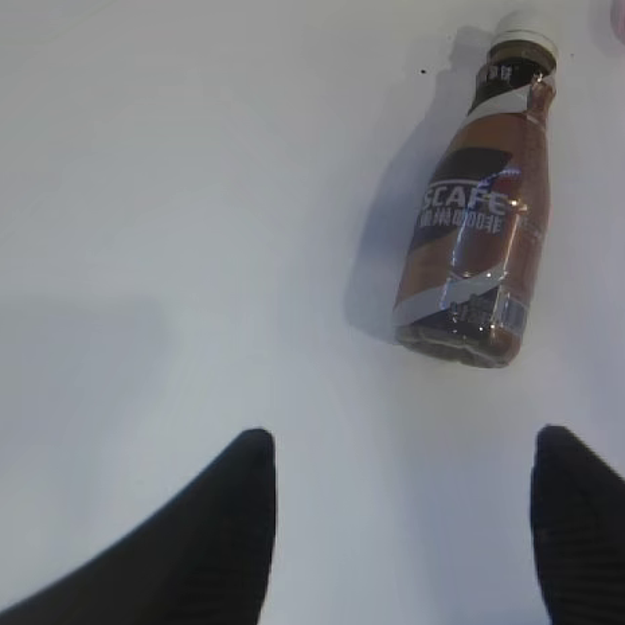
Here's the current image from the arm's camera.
Operator: What move in the gripper's own frame would carry the fingertips to the white cap, in cm? Round it. Use signs: + is right and down and forward.
Robot: (6, -8, 23)
